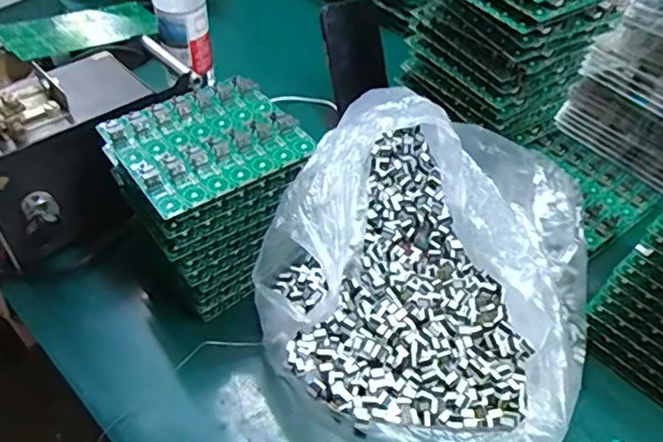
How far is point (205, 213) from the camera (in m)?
0.487
